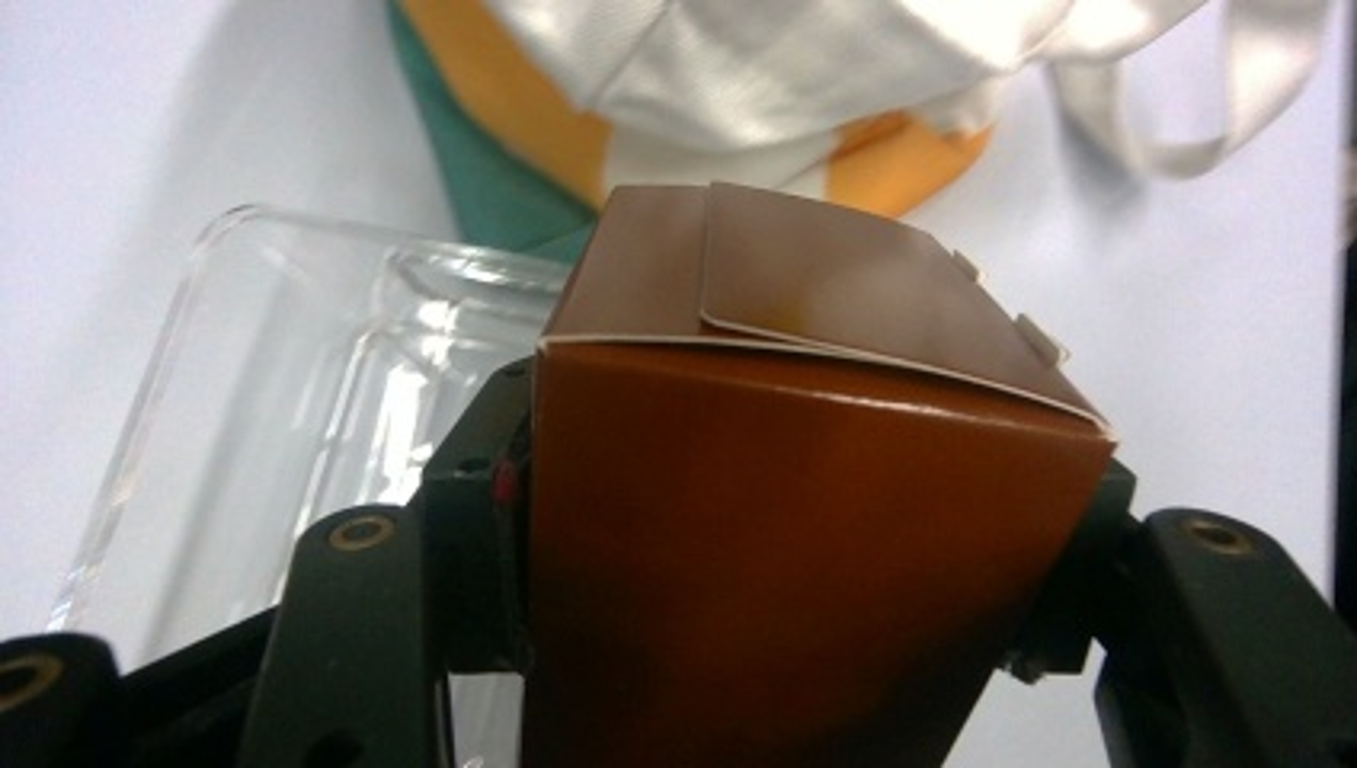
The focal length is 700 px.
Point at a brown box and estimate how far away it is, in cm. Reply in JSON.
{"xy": [820, 449], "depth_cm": 6.7}
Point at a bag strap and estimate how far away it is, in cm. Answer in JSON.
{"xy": [1259, 72], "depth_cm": 19.6}
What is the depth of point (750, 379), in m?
0.07
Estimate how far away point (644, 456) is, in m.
0.07
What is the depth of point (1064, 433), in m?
0.07
